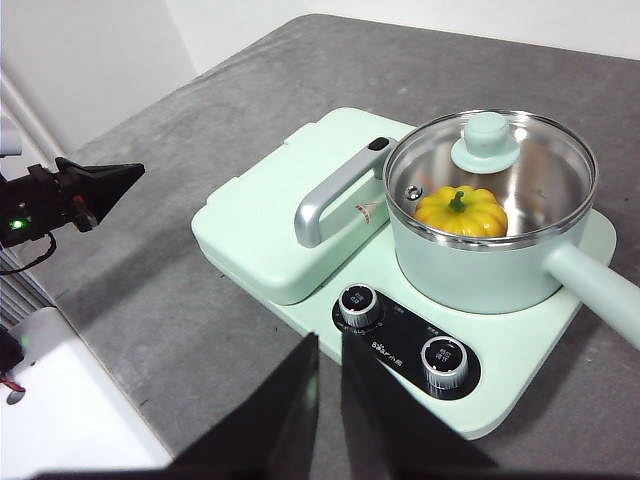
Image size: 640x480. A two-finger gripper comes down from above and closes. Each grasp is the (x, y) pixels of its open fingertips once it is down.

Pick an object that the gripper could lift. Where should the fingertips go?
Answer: [[329, 293], [387, 332]]

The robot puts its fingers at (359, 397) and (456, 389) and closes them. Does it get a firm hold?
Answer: No

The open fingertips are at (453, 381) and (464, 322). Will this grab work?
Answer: No

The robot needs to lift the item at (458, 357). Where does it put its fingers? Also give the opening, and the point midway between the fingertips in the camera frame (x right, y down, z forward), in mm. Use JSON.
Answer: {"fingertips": [[407, 364], [485, 368]], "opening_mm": 55, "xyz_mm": [88, 96, 337]}

